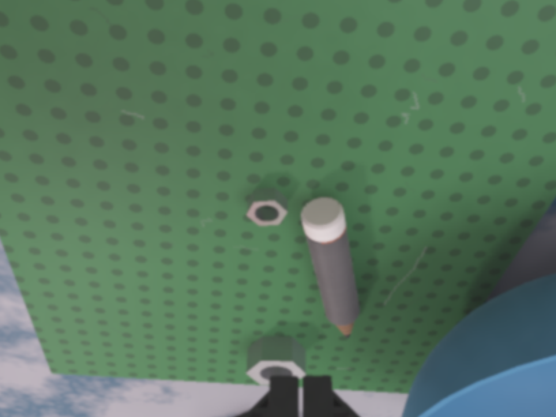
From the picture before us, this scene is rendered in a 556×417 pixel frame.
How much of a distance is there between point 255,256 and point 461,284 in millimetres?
91

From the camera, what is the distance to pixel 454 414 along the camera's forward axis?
28.9cm

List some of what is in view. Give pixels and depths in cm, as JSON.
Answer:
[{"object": "marker", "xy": [331, 260], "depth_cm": 21.1}, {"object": "nut", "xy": [263, 211], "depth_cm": 21.0}]

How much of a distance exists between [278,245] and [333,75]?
0.275 ft

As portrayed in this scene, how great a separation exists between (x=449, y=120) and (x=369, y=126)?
0.083ft

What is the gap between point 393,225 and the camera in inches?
8.60

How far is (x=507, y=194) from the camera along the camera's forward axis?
204mm

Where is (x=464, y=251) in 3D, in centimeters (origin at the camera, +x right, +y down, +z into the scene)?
(7.6, 1.7, 23.0)

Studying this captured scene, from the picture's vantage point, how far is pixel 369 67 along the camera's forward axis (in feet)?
0.54

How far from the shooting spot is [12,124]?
184 mm

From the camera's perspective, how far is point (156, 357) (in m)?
0.30

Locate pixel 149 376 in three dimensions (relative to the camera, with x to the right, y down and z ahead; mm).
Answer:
(-70, 92, 317)

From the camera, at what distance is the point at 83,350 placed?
29.6 cm

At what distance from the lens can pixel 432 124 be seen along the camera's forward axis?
181 millimetres
